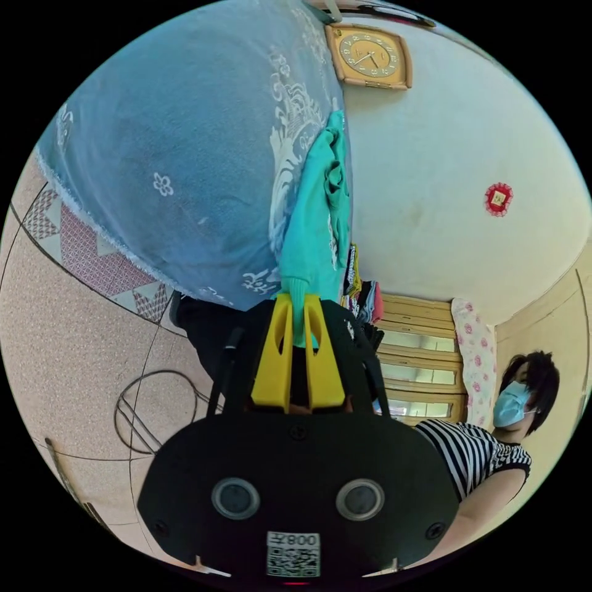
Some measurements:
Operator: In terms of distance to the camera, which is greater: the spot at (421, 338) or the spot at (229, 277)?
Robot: spot at (421, 338)
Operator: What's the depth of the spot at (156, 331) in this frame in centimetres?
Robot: 62.3
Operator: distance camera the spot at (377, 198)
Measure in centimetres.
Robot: 120.5
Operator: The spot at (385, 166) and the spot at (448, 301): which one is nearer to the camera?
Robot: spot at (385, 166)
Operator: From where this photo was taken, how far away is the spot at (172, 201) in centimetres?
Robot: 12.9
